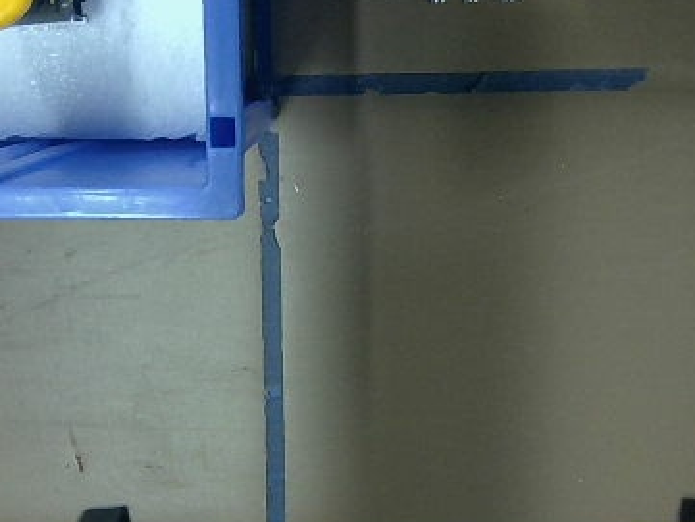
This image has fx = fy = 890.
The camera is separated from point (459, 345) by 46 cm.
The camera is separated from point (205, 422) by 47 cm.
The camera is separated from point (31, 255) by 45 cm.
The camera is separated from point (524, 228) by 44 cm.
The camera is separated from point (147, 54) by 39 cm.
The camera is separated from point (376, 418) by 47 cm.
